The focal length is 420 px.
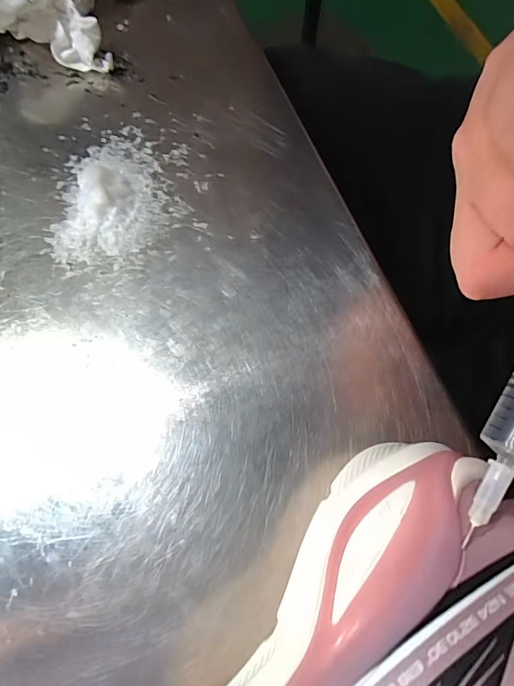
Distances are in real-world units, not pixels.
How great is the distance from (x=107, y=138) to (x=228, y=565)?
0.237m

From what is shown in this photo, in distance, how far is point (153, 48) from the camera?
26.9 centimetres

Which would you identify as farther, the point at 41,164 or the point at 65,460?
the point at 41,164

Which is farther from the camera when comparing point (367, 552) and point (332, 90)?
point (332, 90)

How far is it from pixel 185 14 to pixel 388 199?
0.201m

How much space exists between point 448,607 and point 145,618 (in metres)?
0.130

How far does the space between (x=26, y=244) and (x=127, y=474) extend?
0.135 m

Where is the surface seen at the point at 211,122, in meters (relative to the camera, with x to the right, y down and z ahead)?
(-0.027, -0.127, 0.254)

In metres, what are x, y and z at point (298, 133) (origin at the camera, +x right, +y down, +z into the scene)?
(0.023, -0.120, 0.252)

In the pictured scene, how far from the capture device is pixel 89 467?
0.635ft

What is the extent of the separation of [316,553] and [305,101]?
1.083ft

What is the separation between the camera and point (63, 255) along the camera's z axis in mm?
226

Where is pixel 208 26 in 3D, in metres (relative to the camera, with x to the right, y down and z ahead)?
(-0.031, -0.196, 0.276)

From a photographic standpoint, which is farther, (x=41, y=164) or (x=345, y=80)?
(x=345, y=80)

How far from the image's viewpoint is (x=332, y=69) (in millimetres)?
331

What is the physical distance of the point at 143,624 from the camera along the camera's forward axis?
0.174m

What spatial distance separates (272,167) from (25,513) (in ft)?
0.714

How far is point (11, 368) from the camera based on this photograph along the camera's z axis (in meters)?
0.208

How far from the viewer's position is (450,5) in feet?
4.390

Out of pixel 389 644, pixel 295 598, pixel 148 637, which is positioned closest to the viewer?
pixel 389 644

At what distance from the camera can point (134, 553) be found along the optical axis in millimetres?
182

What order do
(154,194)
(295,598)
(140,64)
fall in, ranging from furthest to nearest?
(140,64), (154,194), (295,598)

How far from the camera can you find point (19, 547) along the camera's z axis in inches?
7.20
